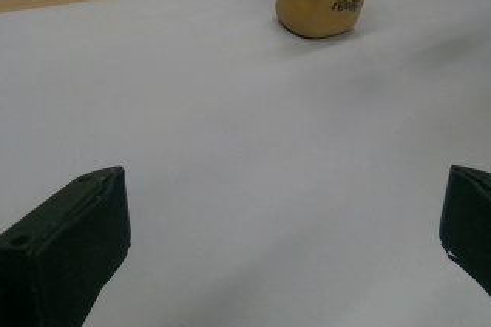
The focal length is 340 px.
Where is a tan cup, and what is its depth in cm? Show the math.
Location: (323, 3)
Opposite edges: (277, 6), (362, 6)
Size in the image = 362 - 277 = 85 px
Actual size ≈ 8.1 cm
Distance from the camera = focal length · actual size / size in the image = 340 · 8.1 / 85 = 32.4 cm
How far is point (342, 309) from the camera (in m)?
0.146
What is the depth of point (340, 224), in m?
0.178
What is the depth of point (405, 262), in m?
0.165
